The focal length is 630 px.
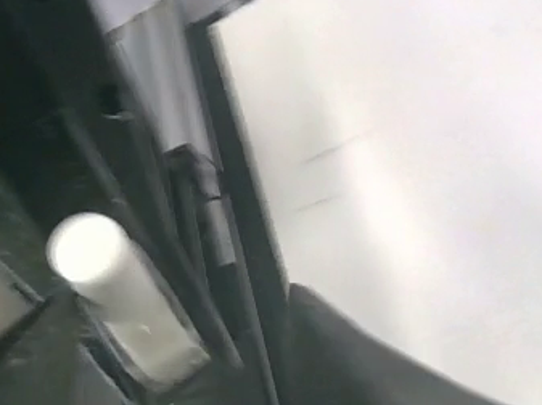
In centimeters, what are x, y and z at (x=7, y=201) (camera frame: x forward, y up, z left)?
(15.8, 0.0, 6.9)

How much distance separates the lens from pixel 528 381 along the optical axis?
398 millimetres

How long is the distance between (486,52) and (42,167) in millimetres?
412

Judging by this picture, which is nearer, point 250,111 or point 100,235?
point 100,235

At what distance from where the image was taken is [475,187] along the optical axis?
1.526 ft

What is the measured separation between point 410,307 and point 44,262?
0.33m

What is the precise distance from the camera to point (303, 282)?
19.23 inches

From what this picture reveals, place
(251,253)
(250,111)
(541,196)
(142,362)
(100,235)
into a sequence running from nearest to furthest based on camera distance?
(100,235) → (142,362) → (541,196) → (251,253) → (250,111)

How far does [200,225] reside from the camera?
1.773 feet

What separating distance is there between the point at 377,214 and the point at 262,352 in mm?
135

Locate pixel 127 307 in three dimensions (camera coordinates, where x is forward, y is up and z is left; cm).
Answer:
(14.7, -2.5, 3.4)

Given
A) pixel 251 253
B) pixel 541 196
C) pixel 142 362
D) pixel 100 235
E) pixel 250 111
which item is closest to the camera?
pixel 100 235

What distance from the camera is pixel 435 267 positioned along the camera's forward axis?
1.483 feet

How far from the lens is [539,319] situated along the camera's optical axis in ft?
1.35

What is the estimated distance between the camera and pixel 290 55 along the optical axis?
1.950 ft

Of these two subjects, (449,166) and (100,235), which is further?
(449,166)

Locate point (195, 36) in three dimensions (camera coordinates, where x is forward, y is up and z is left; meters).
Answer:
(0.672, 0.177, 0.082)

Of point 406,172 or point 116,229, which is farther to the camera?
point 406,172

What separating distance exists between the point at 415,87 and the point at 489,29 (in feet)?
0.23

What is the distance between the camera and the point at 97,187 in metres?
0.20

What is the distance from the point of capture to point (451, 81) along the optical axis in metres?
0.51

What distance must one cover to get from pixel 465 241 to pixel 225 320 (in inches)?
7.35

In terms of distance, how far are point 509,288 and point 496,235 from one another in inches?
1.50
